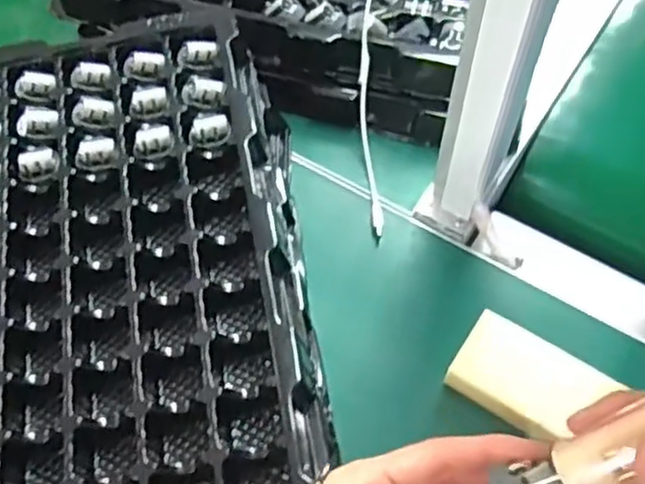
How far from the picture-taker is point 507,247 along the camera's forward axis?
529 mm

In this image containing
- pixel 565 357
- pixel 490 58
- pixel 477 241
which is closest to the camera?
pixel 490 58

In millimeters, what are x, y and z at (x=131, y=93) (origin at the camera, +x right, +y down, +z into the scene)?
(-127, -99, 475)

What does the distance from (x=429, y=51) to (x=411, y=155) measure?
7.6 centimetres

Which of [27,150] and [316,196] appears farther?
[316,196]

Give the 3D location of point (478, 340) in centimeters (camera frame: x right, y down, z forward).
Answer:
(9.9, 6.2, 45.1)

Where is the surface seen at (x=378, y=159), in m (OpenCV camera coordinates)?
(0.042, -0.062, 0.539)

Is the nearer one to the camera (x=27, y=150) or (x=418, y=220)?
(x=27, y=150)

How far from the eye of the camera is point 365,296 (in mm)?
499

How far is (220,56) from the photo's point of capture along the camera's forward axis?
1.599 feet

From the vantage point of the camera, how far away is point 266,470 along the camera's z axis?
377mm

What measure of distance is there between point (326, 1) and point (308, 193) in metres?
0.148

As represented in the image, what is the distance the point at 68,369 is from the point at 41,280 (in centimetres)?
6.5

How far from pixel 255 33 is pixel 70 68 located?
13.7 cm

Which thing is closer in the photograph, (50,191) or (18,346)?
(18,346)

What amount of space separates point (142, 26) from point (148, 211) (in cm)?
14.3

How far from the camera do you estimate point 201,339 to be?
1.264 feet

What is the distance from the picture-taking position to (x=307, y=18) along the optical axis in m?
0.536

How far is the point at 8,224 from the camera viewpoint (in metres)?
0.428

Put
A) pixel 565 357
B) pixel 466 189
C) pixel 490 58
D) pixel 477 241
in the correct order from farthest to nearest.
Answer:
pixel 477 241 > pixel 466 189 > pixel 565 357 > pixel 490 58

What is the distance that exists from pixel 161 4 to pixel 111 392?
12.22 inches

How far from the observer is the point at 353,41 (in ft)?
1.712

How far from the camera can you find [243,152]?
0.442 meters
